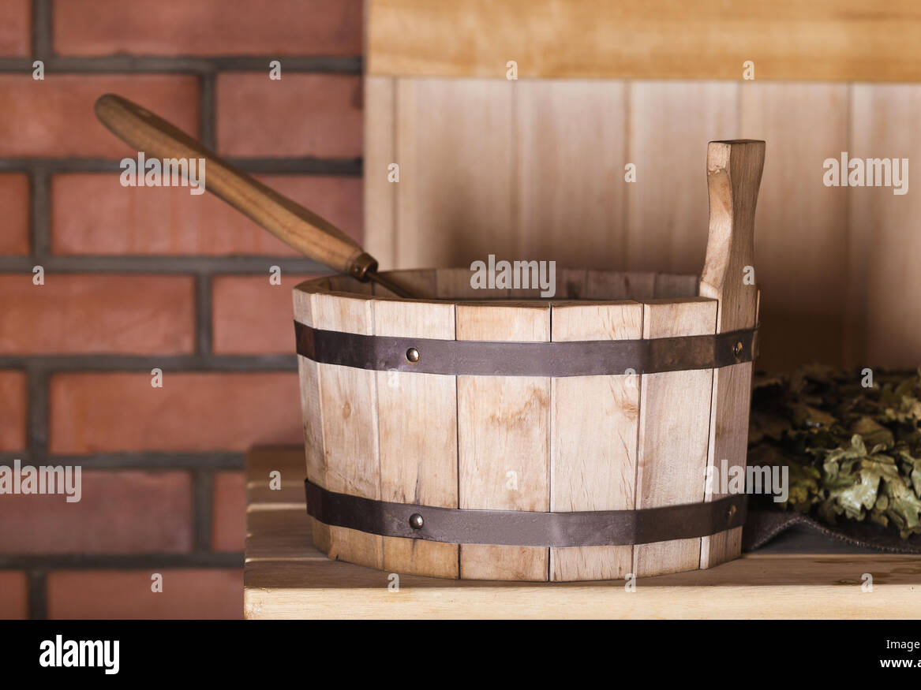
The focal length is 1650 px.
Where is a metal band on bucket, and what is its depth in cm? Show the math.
Position in the image: (529, 354)
Edges: (298, 354), (750, 354)
Size in the image = 750 - 298 = 452 px
Actual size: about 28.1 cm
Distance = focal length * actual size / size in the image = 1650 * 28.1 / 452 = 102.6 cm
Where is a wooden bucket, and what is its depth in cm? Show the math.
Position in the image: (536, 411)
Edges: (310, 468), (753, 354)
Size in the image = sqrt((753 - 310)^2 + (468 - 354)^2) = 457 px
Actual size: about 28.9 cm
Distance = focal length * actual size / size in the image = 1650 * 28.9 / 457 = 104.3 cm
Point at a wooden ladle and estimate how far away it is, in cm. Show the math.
Position in the image: (242, 192)
Edges: (98, 99), (411, 296)
Size in the image = sqrt((411 - 98)^2 + (296 - 99)^2) = 370 px
Actual size: about 26.4 cm
Distance = focal length * actual size / size in the image = 1650 * 26.4 / 370 = 117.7 cm
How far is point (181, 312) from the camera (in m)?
1.433
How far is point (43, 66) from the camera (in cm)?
141.2
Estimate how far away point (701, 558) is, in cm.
107.4
